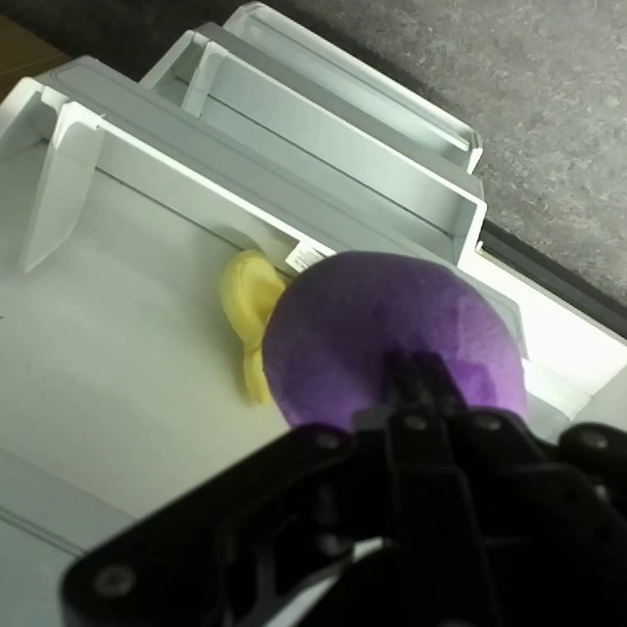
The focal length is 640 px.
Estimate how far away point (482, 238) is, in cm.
124.8
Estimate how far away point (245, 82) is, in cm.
72.4
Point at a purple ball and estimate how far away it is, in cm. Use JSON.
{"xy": [373, 303], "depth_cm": 17.4}
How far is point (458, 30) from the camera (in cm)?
119.3
